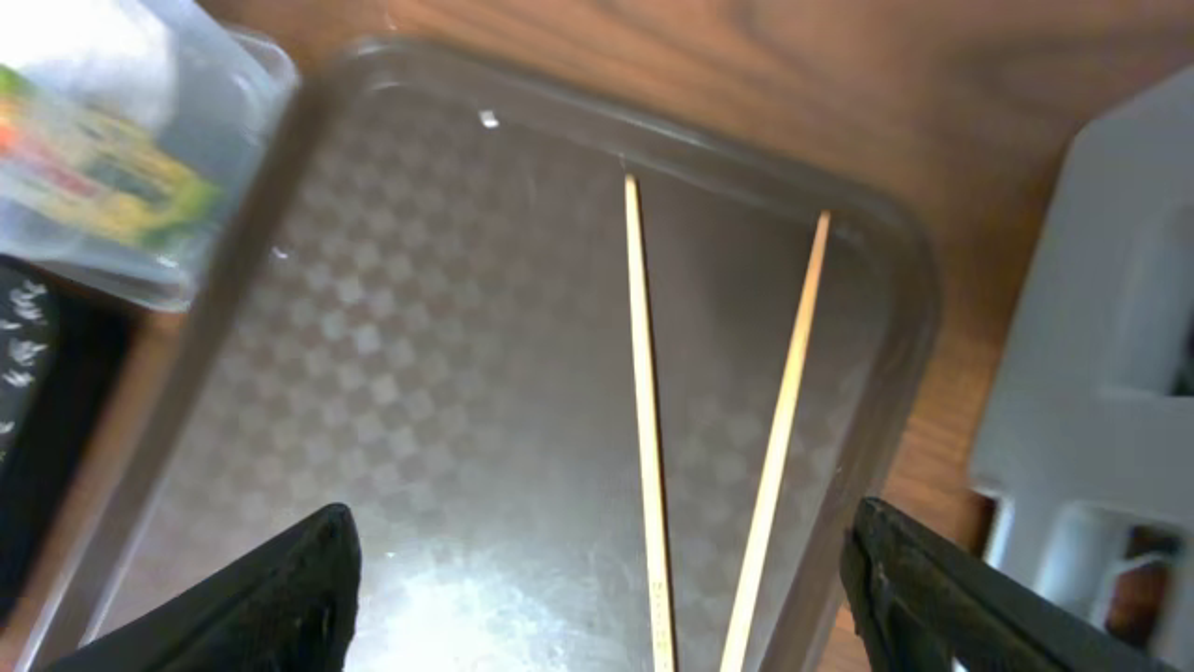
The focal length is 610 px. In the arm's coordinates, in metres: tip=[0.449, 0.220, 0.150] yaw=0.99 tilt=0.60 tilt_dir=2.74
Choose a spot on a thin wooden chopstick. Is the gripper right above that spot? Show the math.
Thin wooden chopstick: pixel (797, 348)
Spot straight below the gripper: (638, 480)
Offset right in the picture ≈ 0.066 m
Offset up in the picture ≈ 0.055 m
Picture right, in the arm's axes = (cos(yaw), sin(yaw)) = (cos(0.99), sin(0.99)) = (0.549, 0.836)
Picture up, in the arm's axes = (-sin(yaw), cos(yaw)) = (-0.836, 0.549)
Move = offset right · picture right + offset up · picture up = 0.066 · (0.549, 0.836) + 0.055 · (-0.836, 0.549) = (-0.010, 0.085) m
Goal = tip + move = (0.449, 0.220) + (-0.010, 0.085) = (0.439, 0.305) m
Distance to move = √((-0.010)² + 0.085²) = 0.086 m
Lined up (within 0.02 m)? 0.086 ≥ 0.02, so no
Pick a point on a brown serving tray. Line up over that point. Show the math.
Brown serving tray: pixel (400, 383)
Spot straight below the gripper: (638, 480)
Offset right in the picture ≈ -0.106 m
Offset up in the picture ≈ 0.040 m
Picture right, in the arm's axes = (cos(yaw), sin(yaw)) = (cos(0.99), sin(0.99)) = (0.549, 0.836)
Picture up, in the arm's axes = (-sin(yaw), cos(yaw)) = (-0.836, 0.549)
Move = offset right · picture right + offset up · picture up = -0.106 · (0.549, 0.836) + 0.040 · (-0.836, 0.549) = (-0.092, -0.067) m
Goal = tip + move = (0.449, 0.220) + (-0.092, -0.067) = (0.357, 0.153) m
Distance to move = √((-0.092)² + (-0.067)²) = 0.114 m
Lined up to begin with (within 0.02 m)? 0.114 ≥ 0.02, so no
